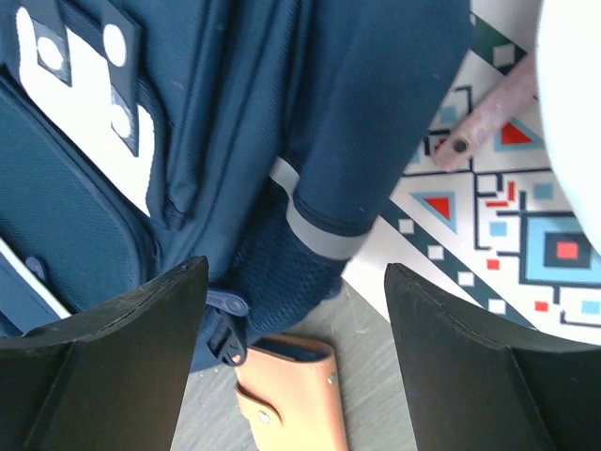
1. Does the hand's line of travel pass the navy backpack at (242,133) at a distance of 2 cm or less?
No.
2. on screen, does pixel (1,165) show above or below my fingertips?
Above.
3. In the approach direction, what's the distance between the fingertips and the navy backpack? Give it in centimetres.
3.3
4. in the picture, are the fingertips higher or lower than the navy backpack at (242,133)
Lower.
